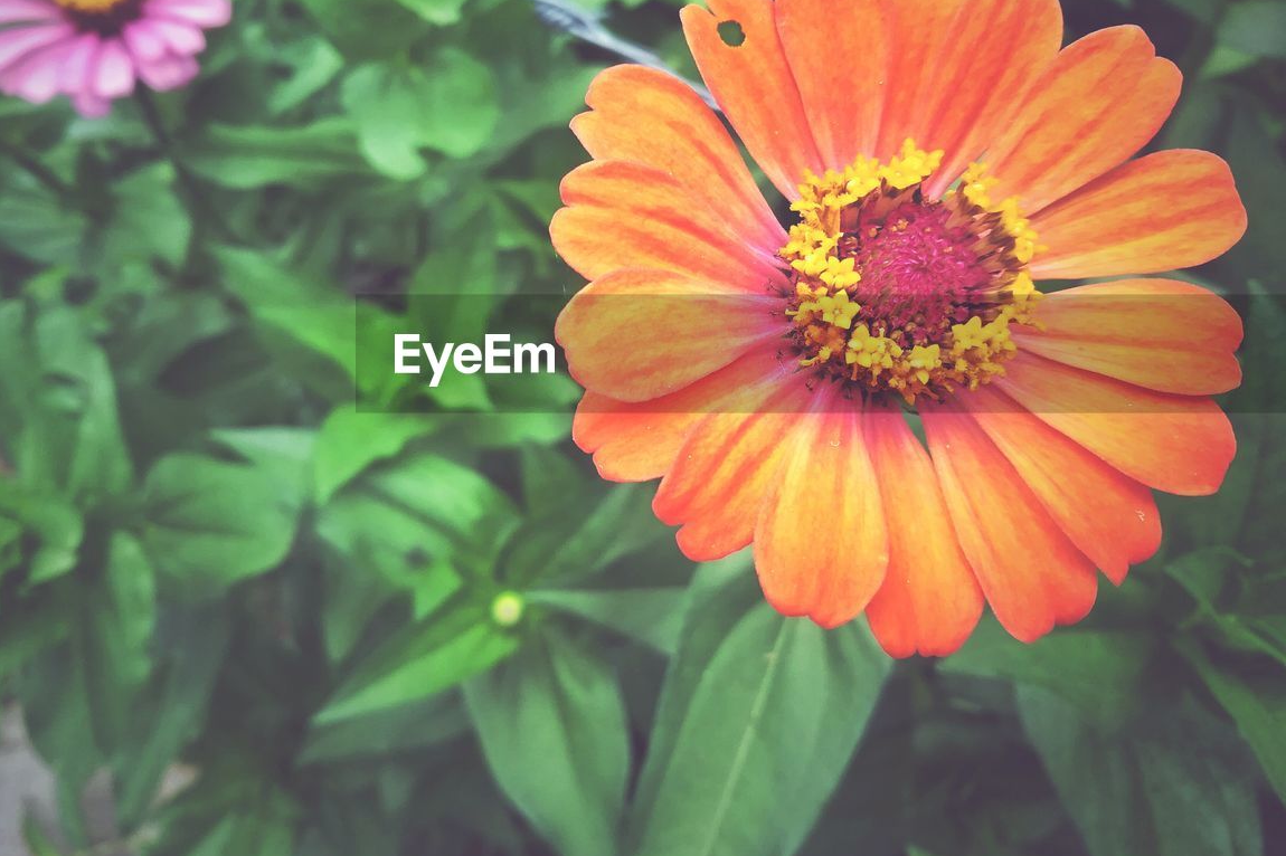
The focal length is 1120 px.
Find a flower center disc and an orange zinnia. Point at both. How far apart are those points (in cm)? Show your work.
Flower center disc: pixel (907, 277), depth ≈ 10.8 cm
Orange zinnia: pixel (900, 295), depth ≈ 10.7 cm
Difference across the image ≈ 0.2 cm
Depth difference = 10.8 - 10.7 = 0.1 cm
Distance = √(difference across the image² + depth difference²) = √(0.2² + 0.1²) = 0.2 cm
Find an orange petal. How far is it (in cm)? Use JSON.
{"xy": [918, 551], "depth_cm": 10.3}
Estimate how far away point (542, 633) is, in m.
0.179
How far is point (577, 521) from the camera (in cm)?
17.2
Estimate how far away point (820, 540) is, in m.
0.101
